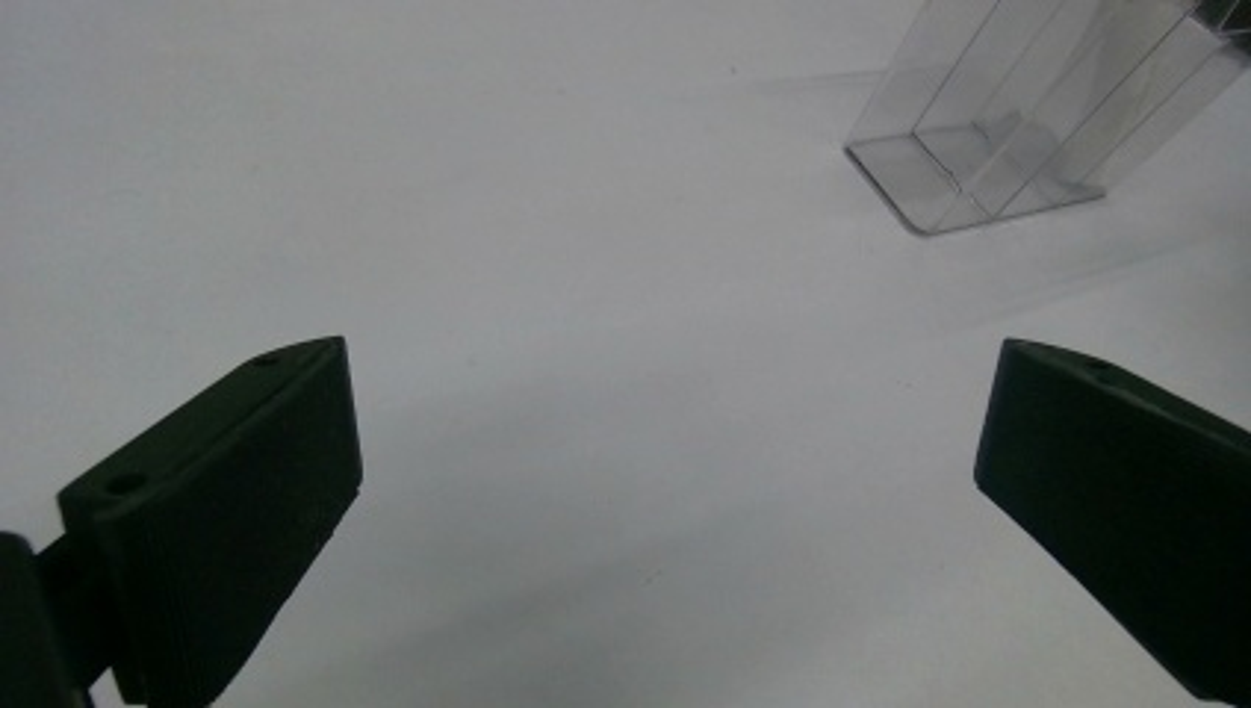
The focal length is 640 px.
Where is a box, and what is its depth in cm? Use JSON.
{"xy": [1034, 119], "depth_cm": 22.3}
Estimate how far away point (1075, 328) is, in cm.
24.9
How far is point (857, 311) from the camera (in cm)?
23.0
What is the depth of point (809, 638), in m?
0.16
